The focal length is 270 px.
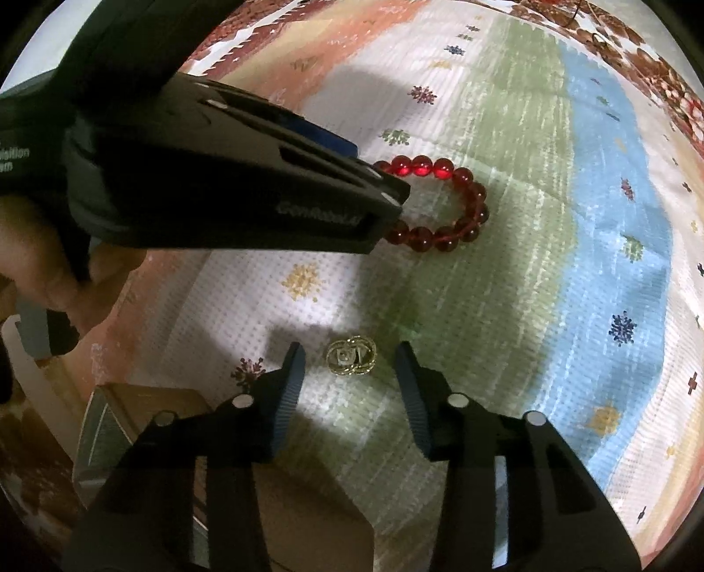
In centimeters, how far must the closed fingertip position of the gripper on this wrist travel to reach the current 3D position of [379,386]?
1.8

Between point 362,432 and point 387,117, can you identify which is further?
point 387,117

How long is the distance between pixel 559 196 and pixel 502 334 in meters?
0.105

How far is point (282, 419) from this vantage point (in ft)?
0.252

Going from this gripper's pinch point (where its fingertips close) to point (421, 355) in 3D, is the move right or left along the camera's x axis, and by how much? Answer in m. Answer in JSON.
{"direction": "right", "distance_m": 0.032}

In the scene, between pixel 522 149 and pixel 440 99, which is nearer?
pixel 522 149

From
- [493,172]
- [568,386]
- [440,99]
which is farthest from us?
[440,99]

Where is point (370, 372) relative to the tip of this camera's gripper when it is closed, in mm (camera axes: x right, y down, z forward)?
(8, 6, -4)

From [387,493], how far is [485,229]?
0.150 metres

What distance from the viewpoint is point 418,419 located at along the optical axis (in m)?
0.078

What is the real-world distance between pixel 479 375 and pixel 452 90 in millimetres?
215

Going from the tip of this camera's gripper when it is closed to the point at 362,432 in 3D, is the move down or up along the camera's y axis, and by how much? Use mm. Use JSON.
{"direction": "down", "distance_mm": 35}

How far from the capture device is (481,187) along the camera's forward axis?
0.137 metres

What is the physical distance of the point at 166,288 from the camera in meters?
0.151

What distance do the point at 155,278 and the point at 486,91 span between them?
0.302 metres

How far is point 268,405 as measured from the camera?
0.076 meters

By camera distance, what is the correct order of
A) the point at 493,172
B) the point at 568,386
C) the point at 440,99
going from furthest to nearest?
the point at 440,99, the point at 493,172, the point at 568,386

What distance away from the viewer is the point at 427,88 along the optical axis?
17.5 cm

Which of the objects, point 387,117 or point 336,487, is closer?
point 336,487

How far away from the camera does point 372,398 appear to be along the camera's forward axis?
12.1 centimetres

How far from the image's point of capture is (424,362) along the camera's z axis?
122 mm

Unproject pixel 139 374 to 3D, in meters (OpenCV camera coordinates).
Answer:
(-0.148, 0.062, 0.136)

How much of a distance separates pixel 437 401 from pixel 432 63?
0.912 ft

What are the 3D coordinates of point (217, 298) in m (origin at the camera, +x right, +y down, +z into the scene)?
(-0.080, 0.009, 0.145)

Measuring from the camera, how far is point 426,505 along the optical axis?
9.9 cm

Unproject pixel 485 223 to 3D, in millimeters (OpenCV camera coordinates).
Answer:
(75, -34, 137)

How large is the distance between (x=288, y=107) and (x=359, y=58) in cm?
9.8
